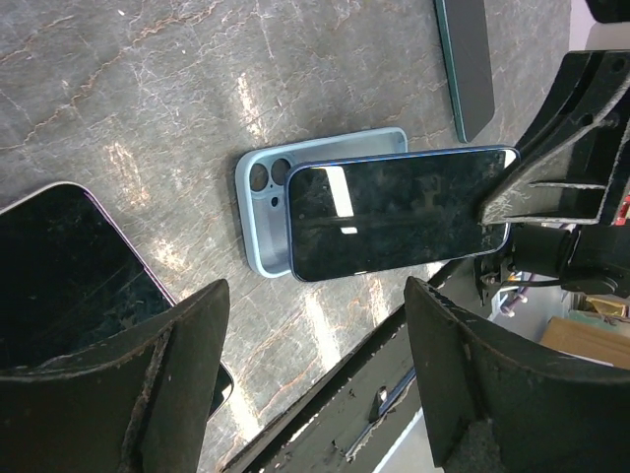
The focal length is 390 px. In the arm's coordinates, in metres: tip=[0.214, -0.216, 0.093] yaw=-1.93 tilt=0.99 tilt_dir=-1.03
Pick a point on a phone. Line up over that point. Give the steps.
Phone: at (397, 211)
Spot straight below the gripper: (209, 253)
Error right in the image ≈ 0.086 m
Error up in the image ≈ 0.022 m
Image right, in the arm's axes = (cos(yaw), sin(yaw)) = (cos(-1.93), sin(-1.93)) = (-0.352, -0.936)
Image up, in the arm's axes = (-sin(yaw), cos(yaw)) = (0.936, -0.352)
Move = error right * image right + error up * image up = 0.086 * (-0.352, -0.936) + 0.022 * (0.936, -0.352) = (-0.010, -0.088) m
Target = tip + move = (0.214, -0.216) + (-0.010, -0.088) = (0.204, -0.304) m
Length of the move = sqrt((-0.010)^2 + (-0.088)^2) = 0.089 m
Lined up already (within 0.02 m)? 0.089 >= 0.02, so no
